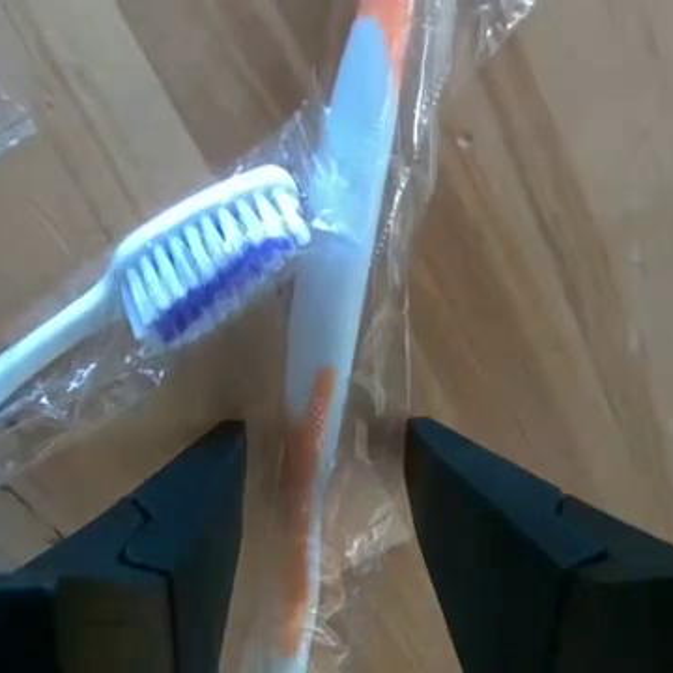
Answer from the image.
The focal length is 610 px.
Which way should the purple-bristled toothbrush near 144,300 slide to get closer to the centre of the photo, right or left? right
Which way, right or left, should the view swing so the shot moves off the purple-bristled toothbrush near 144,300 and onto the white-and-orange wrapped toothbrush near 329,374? right
